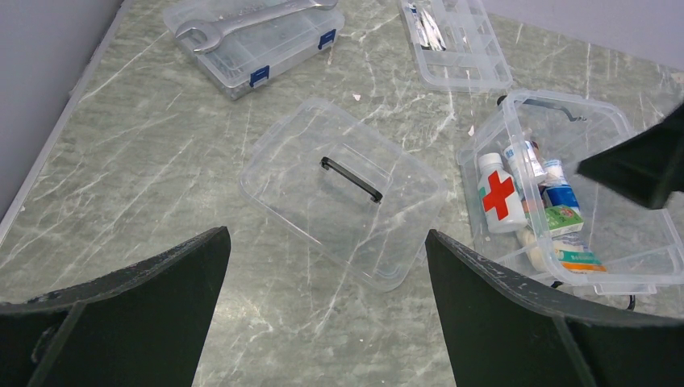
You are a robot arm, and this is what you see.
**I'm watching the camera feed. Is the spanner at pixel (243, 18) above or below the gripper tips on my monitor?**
above

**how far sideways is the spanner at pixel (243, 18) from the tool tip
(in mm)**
120 mm left

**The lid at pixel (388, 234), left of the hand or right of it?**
right

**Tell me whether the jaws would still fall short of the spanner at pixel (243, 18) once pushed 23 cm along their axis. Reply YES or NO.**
YES

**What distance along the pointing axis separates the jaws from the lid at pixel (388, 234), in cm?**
14.7 cm

